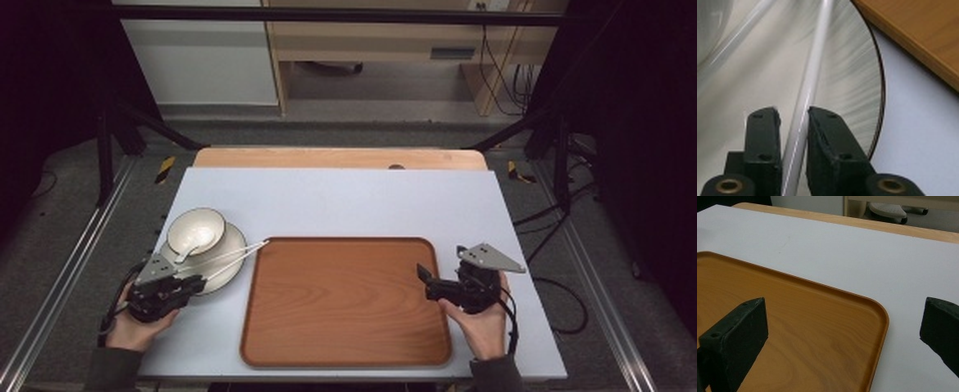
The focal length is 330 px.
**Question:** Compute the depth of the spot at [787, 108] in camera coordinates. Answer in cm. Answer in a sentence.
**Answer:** The depth of the spot at [787, 108] is 14.1cm.

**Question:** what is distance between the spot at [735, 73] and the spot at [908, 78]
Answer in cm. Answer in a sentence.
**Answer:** As the crow flies, the spot at [735, 73] to the spot at [908, 78] is 8.6cm.

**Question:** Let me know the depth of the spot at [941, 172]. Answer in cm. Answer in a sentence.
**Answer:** The spot at [941, 172] lies at roughly 14.8cm from the camera.

